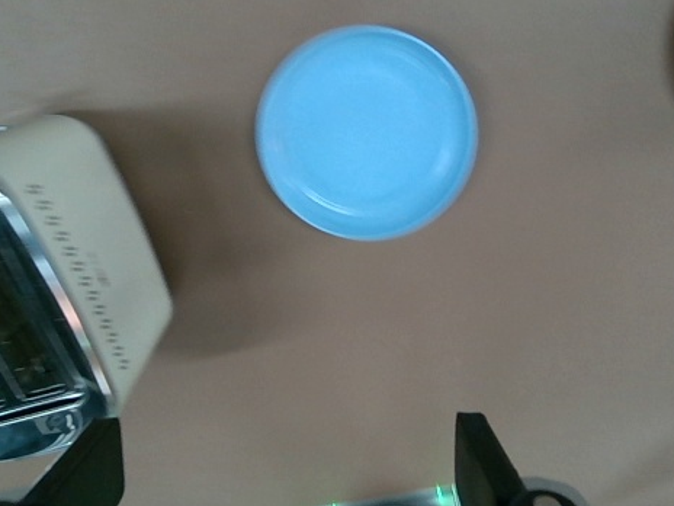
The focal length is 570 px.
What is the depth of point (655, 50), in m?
0.511
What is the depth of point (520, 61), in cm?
51.7
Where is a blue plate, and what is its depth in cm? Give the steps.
Pixel: (368, 128)
Opposite edges: (256, 133), (477, 133)
Size in pixels = 477 − 256 = 221 px
Real size ≈ 20.5 cm
Distance from the camera = focal length × real size / size in pixels = 570 × 20.5 / 221 = 52.9 cm
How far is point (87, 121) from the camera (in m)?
0.543
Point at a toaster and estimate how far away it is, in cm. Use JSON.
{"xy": [19, 221], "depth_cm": 38.8}
